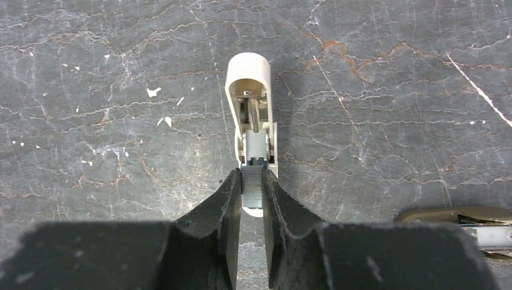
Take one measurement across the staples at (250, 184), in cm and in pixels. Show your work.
Physical size ≈ 2.4 cm
Endpoints: (250, 208), (251, 165)
Size in pixels = √((251 − 250)² + (208 − 165)²) = 43 px
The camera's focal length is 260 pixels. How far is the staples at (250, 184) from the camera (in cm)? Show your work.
Distance from the camera = focal length × physical size / size in pixels = 260 × 2.4 / 43 = 14.5 cm
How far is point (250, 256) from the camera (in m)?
0.194
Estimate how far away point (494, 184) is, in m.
0.176
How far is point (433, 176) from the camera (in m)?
0.179
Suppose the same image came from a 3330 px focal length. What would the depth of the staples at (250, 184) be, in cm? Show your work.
Distance from the camera = focal length × physical size / size in pixels = 3330 × 2.4 / 43 = 185.9 cm
